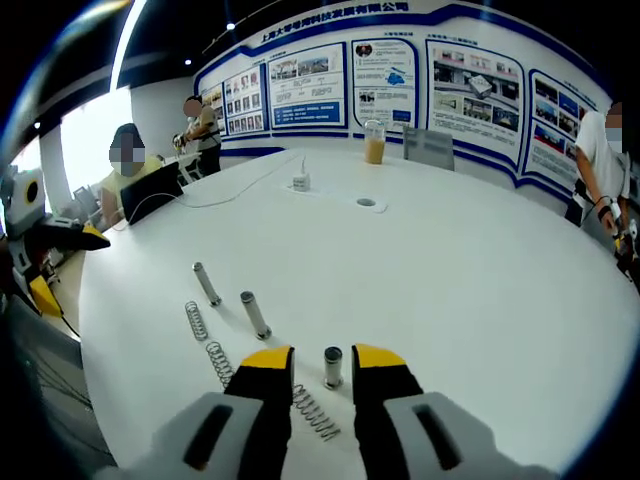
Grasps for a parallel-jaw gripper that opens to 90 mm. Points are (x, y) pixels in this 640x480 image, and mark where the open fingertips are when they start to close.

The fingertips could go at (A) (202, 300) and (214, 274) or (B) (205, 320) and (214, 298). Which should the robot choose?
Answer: A

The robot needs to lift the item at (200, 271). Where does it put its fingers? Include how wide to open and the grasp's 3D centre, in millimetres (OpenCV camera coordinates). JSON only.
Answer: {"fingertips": [[201, 297], [213, 276]], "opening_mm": 32, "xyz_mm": [-131, 44, 208]}

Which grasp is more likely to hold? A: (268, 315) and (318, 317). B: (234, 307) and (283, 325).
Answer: B

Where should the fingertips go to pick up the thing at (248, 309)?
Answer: [[237, 332], [273, 304]]

